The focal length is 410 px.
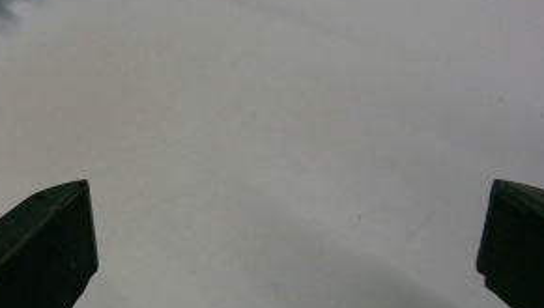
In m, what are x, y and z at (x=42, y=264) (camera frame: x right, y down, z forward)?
(-0.041, 0.019, 0.068)

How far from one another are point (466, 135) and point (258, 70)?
10.5 centimetres

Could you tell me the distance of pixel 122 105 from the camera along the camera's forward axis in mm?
221

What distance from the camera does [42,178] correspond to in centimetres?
19.7

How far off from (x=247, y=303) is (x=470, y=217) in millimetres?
82

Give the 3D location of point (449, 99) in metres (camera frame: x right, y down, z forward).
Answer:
(0.075, -0.023, 0.179)

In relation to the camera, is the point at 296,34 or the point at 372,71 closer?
the point at 372,71

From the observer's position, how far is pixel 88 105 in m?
0.227

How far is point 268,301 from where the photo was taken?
137 mm

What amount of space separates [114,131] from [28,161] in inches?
1.94

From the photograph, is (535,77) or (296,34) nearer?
(535,77)

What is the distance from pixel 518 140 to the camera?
159 millimetres

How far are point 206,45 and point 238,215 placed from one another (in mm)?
122

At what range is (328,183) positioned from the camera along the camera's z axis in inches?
6.42

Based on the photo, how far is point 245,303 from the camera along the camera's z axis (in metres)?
0.138

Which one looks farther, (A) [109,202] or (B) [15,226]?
(A) [109,202]

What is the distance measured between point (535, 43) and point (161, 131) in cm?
17.8

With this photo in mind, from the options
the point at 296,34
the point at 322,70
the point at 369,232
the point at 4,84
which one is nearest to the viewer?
the point at 369,232

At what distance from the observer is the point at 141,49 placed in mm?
253

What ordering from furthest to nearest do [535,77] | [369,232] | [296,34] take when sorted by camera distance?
[296,34] → [535,77] → [369,232]

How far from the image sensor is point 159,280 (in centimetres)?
14.9

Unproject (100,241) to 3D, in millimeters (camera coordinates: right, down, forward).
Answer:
(-73, 37, 166)

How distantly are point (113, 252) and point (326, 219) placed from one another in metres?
0.087
